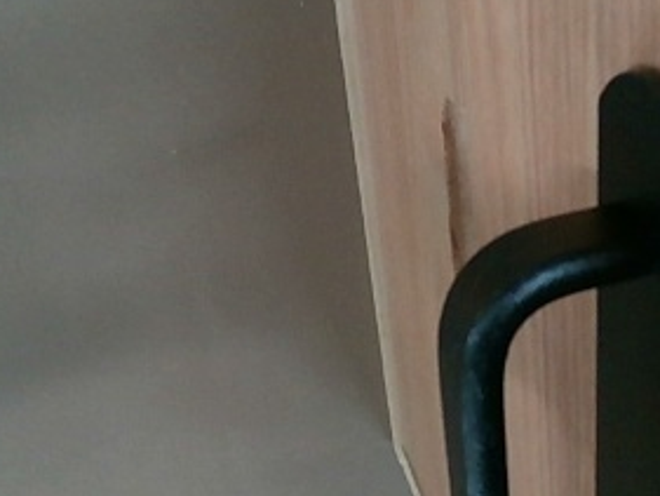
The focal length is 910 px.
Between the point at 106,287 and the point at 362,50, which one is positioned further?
the point at 106,287

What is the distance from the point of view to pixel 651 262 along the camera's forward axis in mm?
126

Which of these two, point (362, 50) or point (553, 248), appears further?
point (362, 50)

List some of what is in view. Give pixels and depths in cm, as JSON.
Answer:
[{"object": "black bar handle", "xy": [647, 473], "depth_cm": 14.5}]

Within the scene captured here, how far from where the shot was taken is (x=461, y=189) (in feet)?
0.802

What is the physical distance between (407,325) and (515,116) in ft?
0.626

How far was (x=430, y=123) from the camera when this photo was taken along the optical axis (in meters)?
0.266

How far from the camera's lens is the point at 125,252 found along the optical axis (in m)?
0.398

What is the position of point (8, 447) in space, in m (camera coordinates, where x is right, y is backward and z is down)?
(-0.147, -0.426, 0.092)

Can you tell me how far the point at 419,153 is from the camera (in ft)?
0.945

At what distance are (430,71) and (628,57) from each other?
0.405ft

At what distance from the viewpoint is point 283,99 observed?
384 mm

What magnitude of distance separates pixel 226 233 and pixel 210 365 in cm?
6.6

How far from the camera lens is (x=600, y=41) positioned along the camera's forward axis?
142 millimetres

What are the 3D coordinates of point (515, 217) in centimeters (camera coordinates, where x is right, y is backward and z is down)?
(4.2, -20.3, -0.7)

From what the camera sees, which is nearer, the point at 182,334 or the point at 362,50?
the point at 362,50

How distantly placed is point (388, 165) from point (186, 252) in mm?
109

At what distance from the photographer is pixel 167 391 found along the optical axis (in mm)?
429
